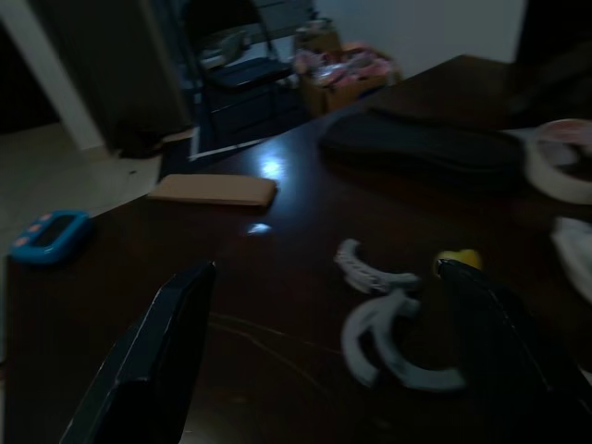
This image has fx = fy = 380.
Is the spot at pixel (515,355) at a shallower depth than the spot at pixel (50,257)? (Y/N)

Y

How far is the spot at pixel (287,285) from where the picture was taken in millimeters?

298

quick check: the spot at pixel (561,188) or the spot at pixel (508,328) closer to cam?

spot at pixel (508,328)

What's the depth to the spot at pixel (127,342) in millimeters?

71

